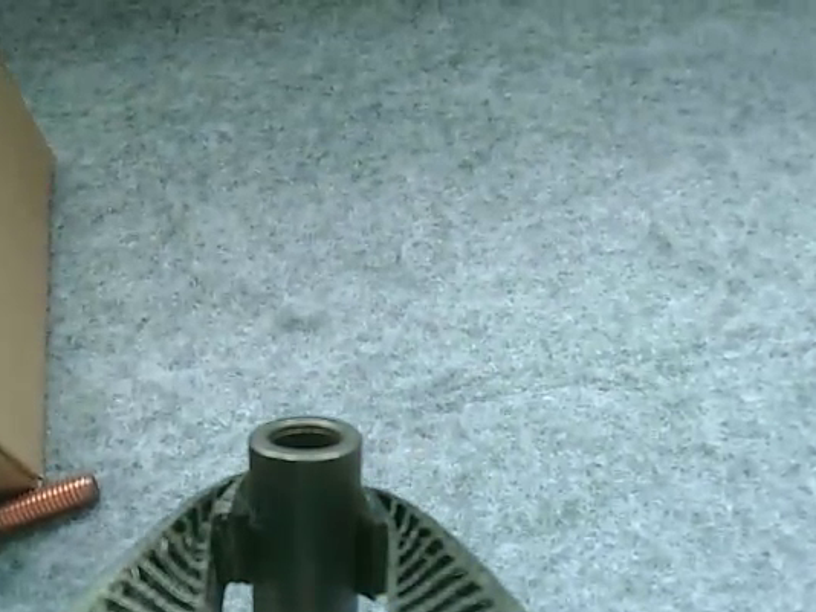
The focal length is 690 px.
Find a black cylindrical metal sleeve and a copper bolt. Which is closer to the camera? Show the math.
Black cylindrical metal sleeve: at (304, 495), depth: about 10.8 cm
Copper bolt: at (60, 496), depth: about 19.6 cm
Compare the depths: 10.8 < 19.6
Closer: black cylindrical metal sleeve
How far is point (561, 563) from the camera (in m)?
0.183
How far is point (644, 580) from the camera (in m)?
0.180
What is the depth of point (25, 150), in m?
0.247
